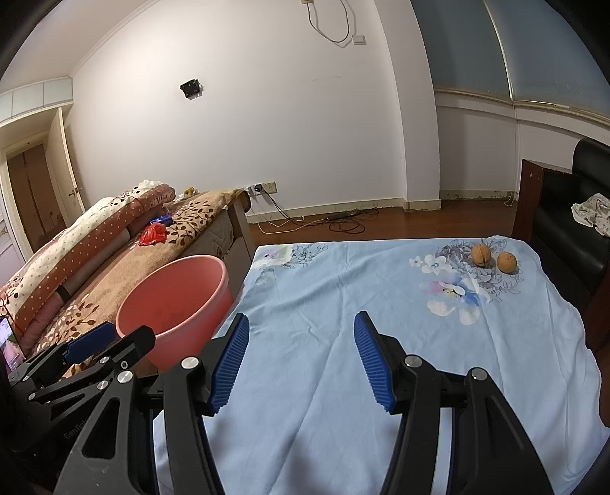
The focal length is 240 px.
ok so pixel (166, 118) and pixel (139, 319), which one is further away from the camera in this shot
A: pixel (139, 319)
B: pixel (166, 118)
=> B
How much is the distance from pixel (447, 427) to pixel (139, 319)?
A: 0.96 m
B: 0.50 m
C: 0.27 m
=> B
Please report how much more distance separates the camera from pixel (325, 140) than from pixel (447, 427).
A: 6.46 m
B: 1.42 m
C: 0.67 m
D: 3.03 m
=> B
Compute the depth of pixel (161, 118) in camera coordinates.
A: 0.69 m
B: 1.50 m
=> B
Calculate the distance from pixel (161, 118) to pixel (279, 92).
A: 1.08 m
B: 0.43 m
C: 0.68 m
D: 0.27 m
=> A
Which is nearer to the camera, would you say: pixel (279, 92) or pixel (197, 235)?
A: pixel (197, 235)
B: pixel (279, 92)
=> A
